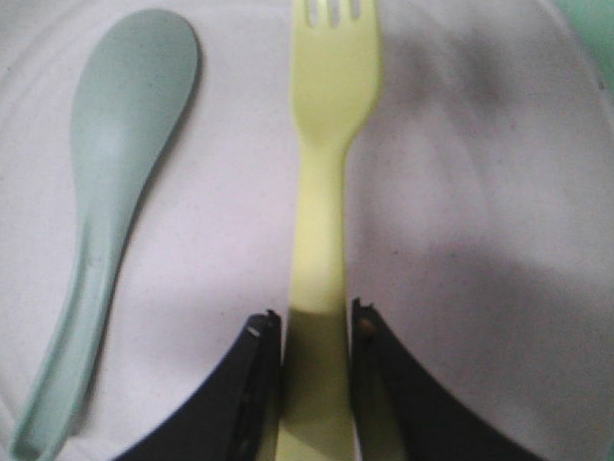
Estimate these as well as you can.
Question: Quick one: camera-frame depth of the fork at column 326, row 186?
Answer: approx. 12.2 cm

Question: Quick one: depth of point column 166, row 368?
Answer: approx. 16.3 cm

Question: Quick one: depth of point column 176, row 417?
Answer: approx. 7.3 cm

